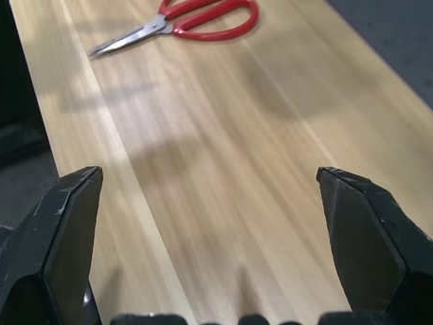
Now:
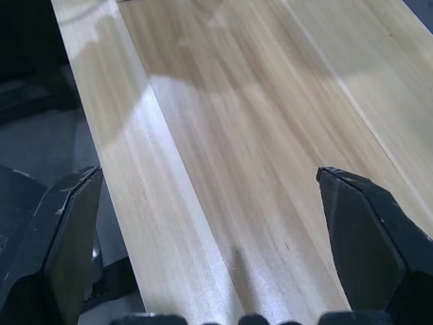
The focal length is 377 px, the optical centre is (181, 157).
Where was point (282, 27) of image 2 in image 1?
[248, 73]
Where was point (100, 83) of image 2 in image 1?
[71, 139]
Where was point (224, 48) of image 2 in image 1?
[191, 97]
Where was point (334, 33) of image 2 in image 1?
[298, 76]
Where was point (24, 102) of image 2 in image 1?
[18, 147]
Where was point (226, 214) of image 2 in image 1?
[194, 266]
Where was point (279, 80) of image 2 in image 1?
[245, 125]
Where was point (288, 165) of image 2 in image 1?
[255, 211]
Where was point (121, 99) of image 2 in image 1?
[91, 154]
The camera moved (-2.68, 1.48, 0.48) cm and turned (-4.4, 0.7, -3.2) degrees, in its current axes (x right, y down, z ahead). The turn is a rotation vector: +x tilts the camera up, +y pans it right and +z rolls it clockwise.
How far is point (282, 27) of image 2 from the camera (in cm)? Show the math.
Same point in image 1: (248, 73)
Lens distortion: small
With the camera's turn undone = (248, 73) rotated by (4.4, -0.7, 3.2) degrees = (250, 46)
Shift in x = 250 − 282 = -32 px
Pixels from centre = 250 − 181 = 69 px
Depth = (focal length × move right − pixels from centre × move ahead) / shift = (377 × (-2.68) − 69 × 0.48) / (-32) = (-1010.36 − 33.12) / (-32) = -1043.48 / (-32) = 32.6 cm
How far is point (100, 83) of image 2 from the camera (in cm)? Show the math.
Same point in image 1: (71, 139)
Lens distortion: small
With the camera's turn undone = (71, 139) rotated by (4.4, -0.7, 3.2) degrees = (67, 103)
Shift in x = 67 − 100 = -33 px
Pixels from centre = 67 − 181 = -114 px
Depth = (focal length × move right − pixels from centre × move ahead) / shift = (377 × (-2.68) − (-114) × 0.48) / (-33) = (-1010.36 − (-54.72)) / (-33) = -955.64 / (-33) = 29.0 cm
